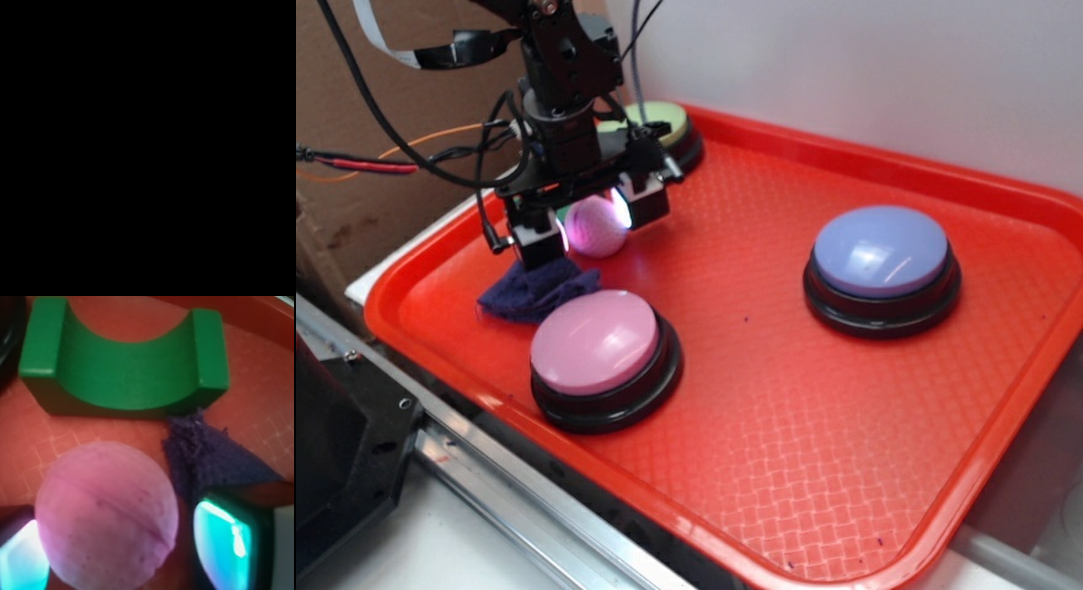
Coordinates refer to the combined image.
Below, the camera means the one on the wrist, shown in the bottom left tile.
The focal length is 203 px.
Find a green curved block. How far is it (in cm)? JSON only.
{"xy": [126, 363], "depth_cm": 7.5}
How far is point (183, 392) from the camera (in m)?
0.064
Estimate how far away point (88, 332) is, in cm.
7.3
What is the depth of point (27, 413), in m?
0.083
